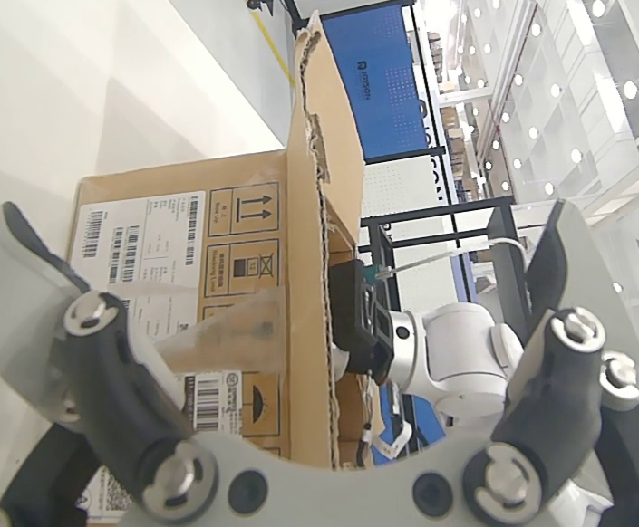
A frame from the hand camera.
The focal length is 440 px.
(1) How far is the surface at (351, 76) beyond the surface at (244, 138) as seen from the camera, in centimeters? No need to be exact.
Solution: approx. 285 cm
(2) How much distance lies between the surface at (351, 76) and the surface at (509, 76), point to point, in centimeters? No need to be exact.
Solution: approx. 263 cm
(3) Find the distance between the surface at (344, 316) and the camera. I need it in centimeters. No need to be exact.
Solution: approx. 35 cm
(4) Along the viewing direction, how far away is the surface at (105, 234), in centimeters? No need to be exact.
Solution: approx. 29 cm
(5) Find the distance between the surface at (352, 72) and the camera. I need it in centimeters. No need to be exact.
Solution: approx. 350 cm
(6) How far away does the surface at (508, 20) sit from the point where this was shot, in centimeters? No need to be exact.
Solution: approx. 455 cm
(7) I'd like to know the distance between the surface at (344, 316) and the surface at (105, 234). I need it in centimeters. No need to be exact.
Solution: approx. 18 cm
